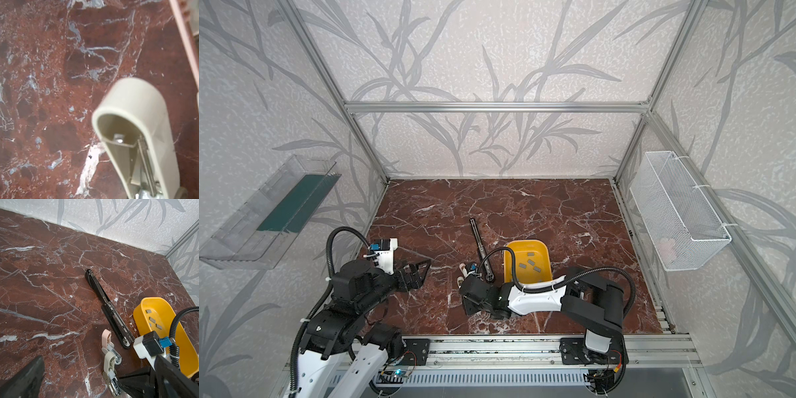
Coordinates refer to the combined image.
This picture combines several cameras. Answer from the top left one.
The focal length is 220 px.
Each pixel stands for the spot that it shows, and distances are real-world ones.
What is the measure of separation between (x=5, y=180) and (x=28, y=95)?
69 mm

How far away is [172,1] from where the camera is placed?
0.238ft

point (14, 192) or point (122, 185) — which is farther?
point (14, 192)

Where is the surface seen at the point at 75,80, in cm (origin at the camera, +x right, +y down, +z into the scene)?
(-1.6, -1.1, 17.6)

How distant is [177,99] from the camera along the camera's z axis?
0.126 m

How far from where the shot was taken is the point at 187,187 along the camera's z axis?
0.109 metres

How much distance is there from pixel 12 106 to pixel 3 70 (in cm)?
3.8

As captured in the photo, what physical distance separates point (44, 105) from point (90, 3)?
8.2 cm

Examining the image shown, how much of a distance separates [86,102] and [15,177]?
85 mm

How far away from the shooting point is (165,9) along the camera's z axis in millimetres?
147

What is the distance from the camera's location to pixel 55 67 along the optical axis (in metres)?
0.192

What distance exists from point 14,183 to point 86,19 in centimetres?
13.4

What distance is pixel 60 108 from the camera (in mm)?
178

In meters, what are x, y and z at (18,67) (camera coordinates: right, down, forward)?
(-0.068, -0.023, 0.218)

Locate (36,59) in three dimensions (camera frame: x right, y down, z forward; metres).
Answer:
(-0.050, -0.029, 0.207)

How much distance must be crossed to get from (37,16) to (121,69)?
10.3 cm

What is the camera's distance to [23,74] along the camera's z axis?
212 mm

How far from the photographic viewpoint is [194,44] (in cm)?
8.0

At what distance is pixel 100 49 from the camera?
0.169m
